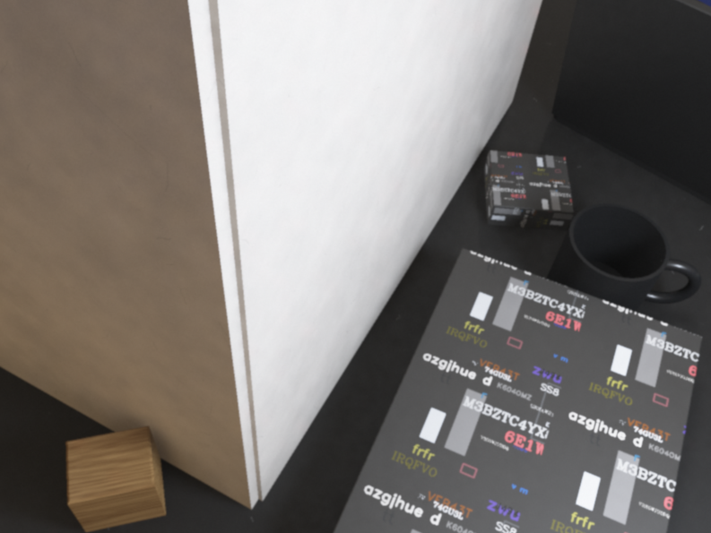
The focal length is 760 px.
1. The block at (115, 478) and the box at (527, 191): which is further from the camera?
The more distant is the box.
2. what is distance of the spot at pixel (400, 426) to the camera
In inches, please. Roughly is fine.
It's 21 inches away.
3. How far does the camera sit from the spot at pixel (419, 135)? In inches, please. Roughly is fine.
The camera is 20 inches from the spot at pixel (419, 135).
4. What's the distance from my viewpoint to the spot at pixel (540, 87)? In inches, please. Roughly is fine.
Maybe 33 inches.
